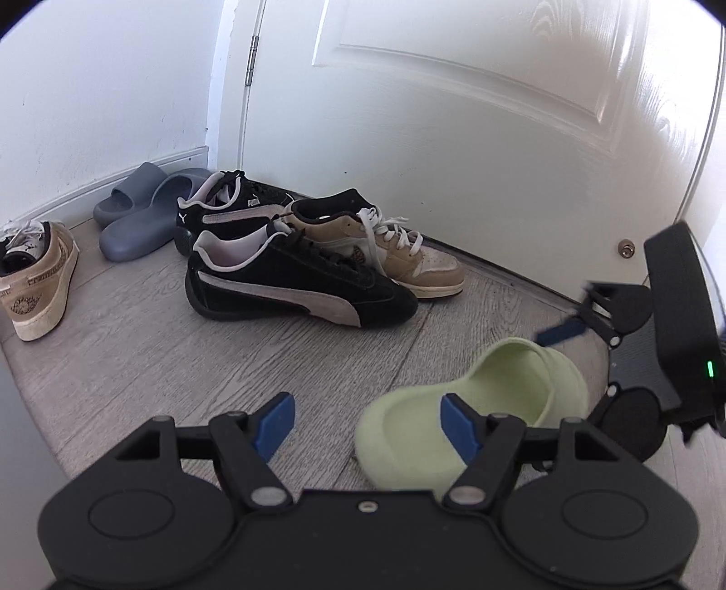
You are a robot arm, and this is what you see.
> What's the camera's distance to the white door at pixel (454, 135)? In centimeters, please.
The white door at pixel (454, 135) appears at a camera distance of 44.9cm.
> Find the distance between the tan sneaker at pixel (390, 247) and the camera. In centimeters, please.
From the lens, the tan sneaker at pixel (390, 247) is about 38.8cm away.
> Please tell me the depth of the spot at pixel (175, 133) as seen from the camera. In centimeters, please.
The spot at pixel (175, 133) lies at roughly 54.8cm from the camera.
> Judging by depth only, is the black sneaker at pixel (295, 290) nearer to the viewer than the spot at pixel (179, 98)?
Yes
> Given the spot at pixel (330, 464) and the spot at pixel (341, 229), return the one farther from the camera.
In terms of distance to the camera, between the spot at pixel (330, 464) and the spot at pixel (341, 229) the larger belongs to the spot at pixel (341, 229).
